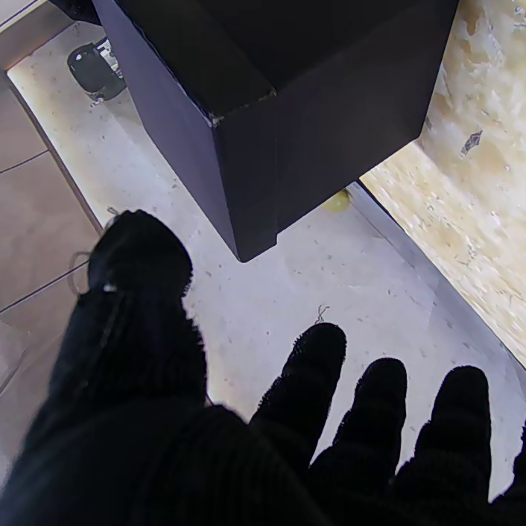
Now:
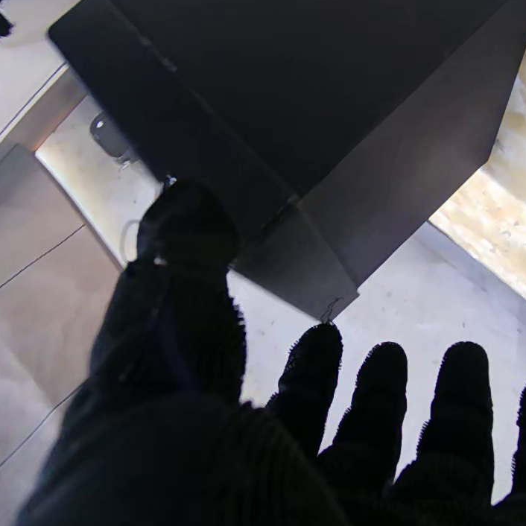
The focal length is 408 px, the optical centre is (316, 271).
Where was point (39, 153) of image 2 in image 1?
[10, 73]
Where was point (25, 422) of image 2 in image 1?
out of view
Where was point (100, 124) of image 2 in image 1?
[79, 56]
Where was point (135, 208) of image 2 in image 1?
[102, 143]
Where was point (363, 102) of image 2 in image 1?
[314, 42]
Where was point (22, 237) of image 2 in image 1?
out of view
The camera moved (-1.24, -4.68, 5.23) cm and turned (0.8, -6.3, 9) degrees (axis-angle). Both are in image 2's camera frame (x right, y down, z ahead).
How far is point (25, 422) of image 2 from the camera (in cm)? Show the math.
Same point in image 1: out of view, so can't triangulate
Estimated depth: about 50.2 cm
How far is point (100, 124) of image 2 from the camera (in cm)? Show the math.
Same point in image 1: (79, 56)
Lens distortion: small
Corrected for the turn = (79, 56) rotated by (-0.8, 6.3, -9) degrees = (109, 109)
Disparity in y = 109 - 124 = -15 px
Pixels from centre = 109 - 271 = -162 px
Depth = (focal length * move down - pixels from centre * move ahead) / disparity = (408 * (-4.68) - (-162) * 5.23) / (-15) = (-1909.44 - (-847.26)) / (-15) = -1062.18 / (-15) = 70.8 cm
